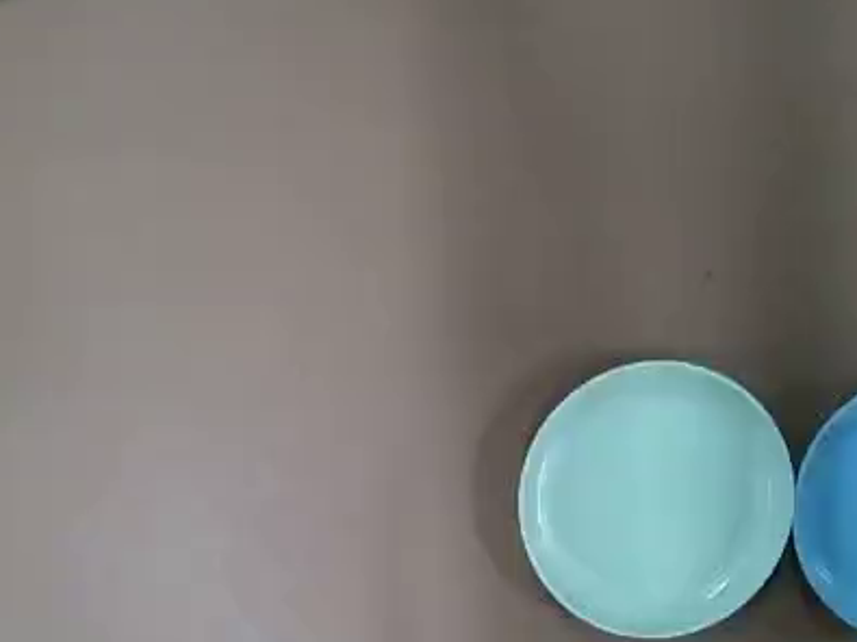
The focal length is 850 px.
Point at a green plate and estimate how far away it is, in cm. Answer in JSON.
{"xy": [656, 480], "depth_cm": 61.6}
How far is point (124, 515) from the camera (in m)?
0.613
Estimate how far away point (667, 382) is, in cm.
60.7
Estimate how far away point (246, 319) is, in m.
0.607
